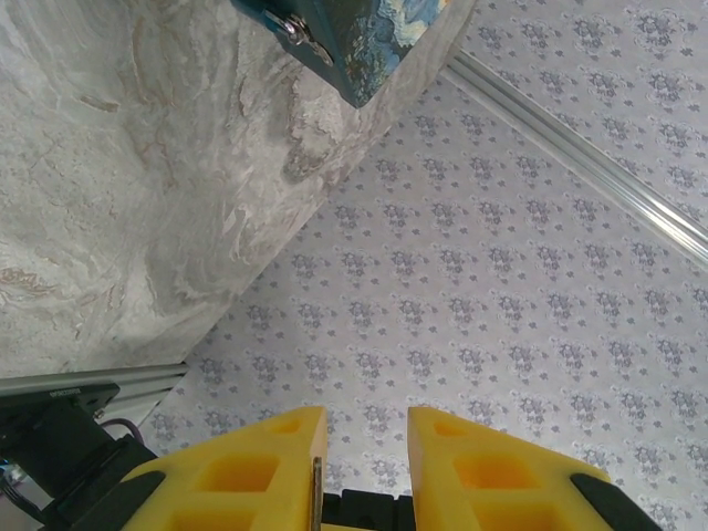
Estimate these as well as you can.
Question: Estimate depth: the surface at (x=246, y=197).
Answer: Approx. 45.6 centimeters.

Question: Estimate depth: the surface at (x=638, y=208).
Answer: Approx. 78.1 centimeters.

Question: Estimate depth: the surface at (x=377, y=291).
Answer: Approx. 75.9 centimeters.

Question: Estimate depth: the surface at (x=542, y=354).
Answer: Approx. 74.5 centimeters.

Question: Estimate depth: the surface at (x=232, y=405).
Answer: Approx. 71.7 centimeters.

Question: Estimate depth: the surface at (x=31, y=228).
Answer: Approx. 24.7 centimeters.

